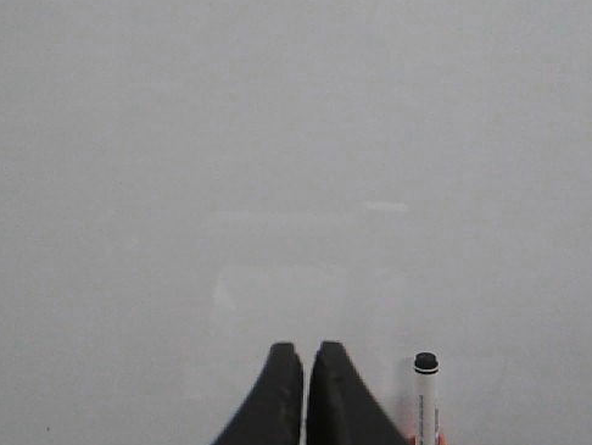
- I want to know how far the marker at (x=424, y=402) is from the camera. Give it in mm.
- 383 mm
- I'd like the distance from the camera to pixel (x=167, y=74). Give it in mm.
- 323 mm
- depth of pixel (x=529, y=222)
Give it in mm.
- 392 mm
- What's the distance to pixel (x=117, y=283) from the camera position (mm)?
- 343 mm
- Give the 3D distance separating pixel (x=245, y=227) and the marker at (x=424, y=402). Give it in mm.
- 161 mm
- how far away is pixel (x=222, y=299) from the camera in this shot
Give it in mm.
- 359 mm
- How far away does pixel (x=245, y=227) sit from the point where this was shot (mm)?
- 352 mm
